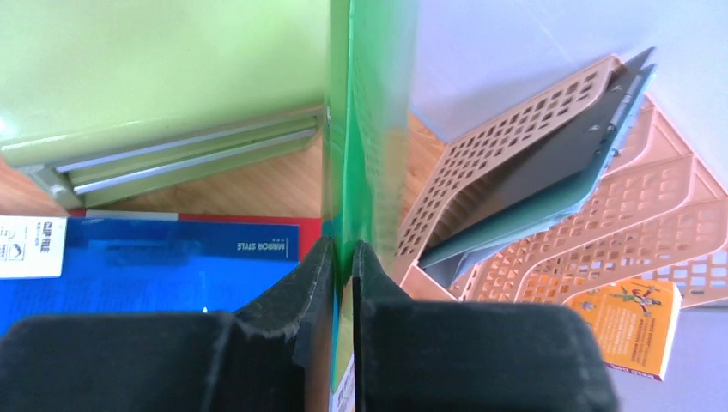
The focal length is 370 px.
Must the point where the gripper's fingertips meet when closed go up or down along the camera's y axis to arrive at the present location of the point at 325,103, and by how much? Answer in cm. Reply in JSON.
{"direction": "up", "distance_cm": 6.4}

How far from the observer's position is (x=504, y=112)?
1.725ft

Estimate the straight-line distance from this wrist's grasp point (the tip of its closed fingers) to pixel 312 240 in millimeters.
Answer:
311

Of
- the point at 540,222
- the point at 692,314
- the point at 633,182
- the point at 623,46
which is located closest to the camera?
the point at 540,222

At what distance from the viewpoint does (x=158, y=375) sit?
3.0cm

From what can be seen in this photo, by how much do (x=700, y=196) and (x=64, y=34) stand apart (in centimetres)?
66.8

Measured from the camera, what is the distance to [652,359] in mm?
442

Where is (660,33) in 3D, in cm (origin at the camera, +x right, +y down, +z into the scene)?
(29.9, -17.0, 36.3)

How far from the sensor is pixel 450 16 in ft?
1.502

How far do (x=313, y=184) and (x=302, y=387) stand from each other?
444 mm

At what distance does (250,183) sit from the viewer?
459 mm

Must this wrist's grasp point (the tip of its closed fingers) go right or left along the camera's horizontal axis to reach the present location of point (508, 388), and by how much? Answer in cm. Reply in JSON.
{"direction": "right", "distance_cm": 1.8}

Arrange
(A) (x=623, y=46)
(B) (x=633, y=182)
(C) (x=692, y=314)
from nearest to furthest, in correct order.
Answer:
(A) (x=623, y=46) < (B) (x=633, y=182) < (C) (x=692, y=314)

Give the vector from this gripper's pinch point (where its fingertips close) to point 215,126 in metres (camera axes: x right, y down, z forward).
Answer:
(-0.108, -0.078, 0.138)

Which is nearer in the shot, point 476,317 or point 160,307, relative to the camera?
point 476,317

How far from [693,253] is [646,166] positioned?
117mm

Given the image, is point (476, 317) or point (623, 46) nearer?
point (476, 317)

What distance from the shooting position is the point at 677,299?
47.7 centimetres

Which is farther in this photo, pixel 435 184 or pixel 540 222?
pixel 435 184

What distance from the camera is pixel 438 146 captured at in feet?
2.033

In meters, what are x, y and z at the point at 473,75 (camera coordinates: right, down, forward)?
(0.156, -0.177, 0.507)

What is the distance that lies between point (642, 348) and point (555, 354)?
0.567 meters

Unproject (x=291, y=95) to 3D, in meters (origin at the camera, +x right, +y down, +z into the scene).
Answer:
(-0.058, -0.091, 0.311)

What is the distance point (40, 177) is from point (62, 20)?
0.107m

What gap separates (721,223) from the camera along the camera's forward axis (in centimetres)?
43.5

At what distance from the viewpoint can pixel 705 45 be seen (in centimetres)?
35.5

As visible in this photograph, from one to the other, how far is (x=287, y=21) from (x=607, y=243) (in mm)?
531
